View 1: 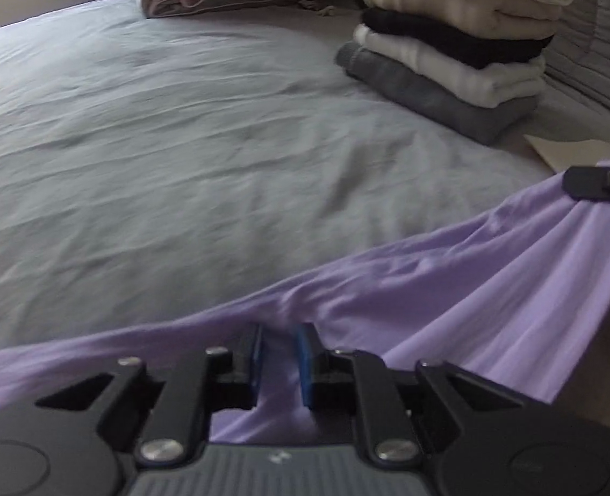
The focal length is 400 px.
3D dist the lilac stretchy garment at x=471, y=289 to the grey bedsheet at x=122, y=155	26.0 centimetres
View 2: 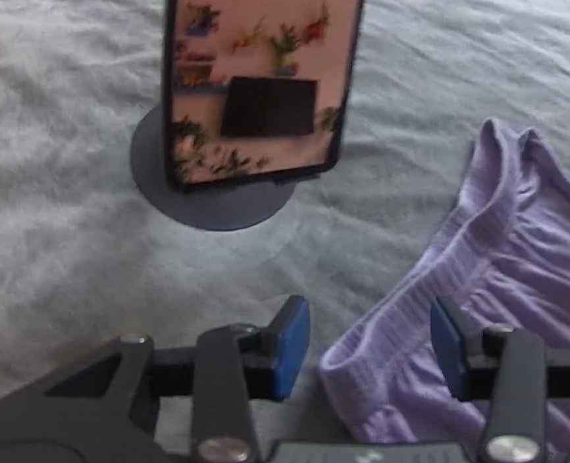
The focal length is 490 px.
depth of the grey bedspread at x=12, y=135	22.0 centimetres
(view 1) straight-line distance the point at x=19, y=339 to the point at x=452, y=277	20.9 centimetres
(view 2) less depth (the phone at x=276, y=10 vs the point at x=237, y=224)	the phone at x=276, y=10
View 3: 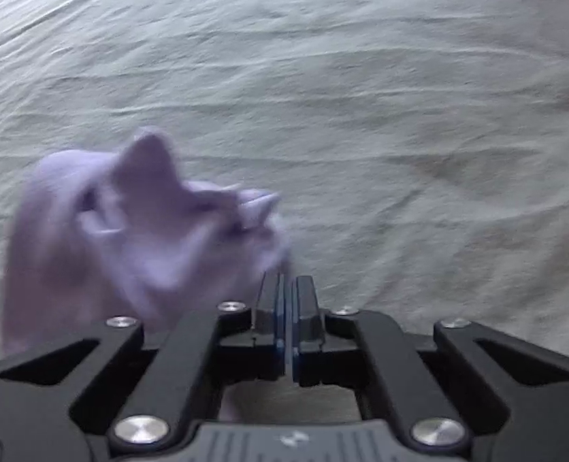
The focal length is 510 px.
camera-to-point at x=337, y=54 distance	39.8 centimetres
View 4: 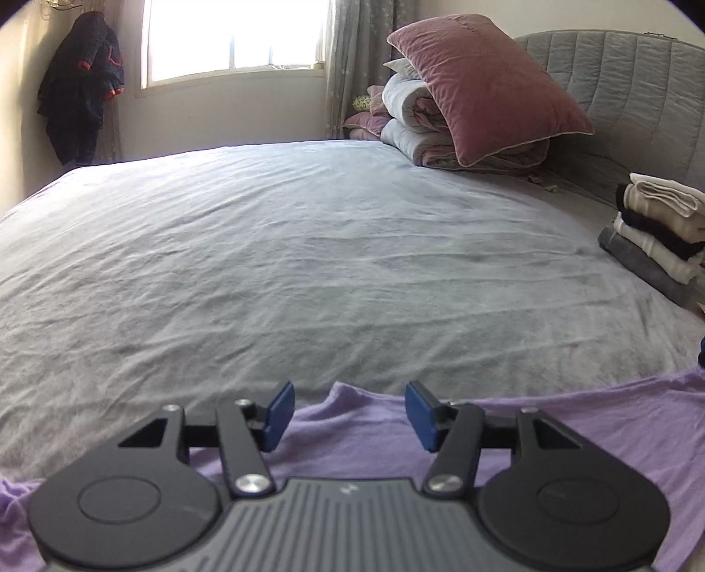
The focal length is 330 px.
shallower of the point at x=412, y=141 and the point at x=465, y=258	the point at x=465, y=258
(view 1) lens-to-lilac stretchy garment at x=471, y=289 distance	18.0 centimetres
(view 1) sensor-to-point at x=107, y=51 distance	51.6 centimetres
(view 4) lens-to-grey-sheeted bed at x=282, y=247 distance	37.1 centimetres
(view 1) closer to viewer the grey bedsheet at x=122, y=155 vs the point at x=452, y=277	the point at x=452, y=277
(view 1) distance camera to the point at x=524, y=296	16.0 centimetres
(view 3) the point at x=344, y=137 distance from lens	32.9 centimetres
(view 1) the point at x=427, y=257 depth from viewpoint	19.4 centimetres
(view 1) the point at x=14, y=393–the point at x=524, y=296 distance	21.7 centimetres
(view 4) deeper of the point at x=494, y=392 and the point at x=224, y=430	the point at x=494, y=392
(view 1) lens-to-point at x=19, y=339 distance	15.0 centimetres
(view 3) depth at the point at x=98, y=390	7.1 centimetres
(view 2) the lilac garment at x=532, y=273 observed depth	23.1 centimetres
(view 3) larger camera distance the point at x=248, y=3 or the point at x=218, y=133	the point at x=248, y=3
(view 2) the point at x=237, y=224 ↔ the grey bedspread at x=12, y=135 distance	12.6 centimetres
